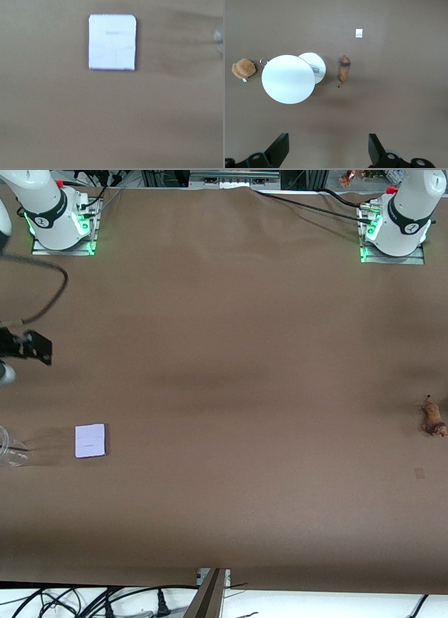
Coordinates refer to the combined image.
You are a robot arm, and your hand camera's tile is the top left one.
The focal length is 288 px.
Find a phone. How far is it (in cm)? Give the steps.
Position in the image: (112, 41)
Endpoints: (112, 14), (112, 70)
Size in the image = 70 - 14 = 56 px
Actual size: about 8.8 cm
Distance = focal length * actual size / size in the image = 288 * 8.8 / 56 = 45.3 cm
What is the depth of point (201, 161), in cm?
49.4
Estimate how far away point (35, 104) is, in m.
0.50
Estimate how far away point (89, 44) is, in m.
0.47
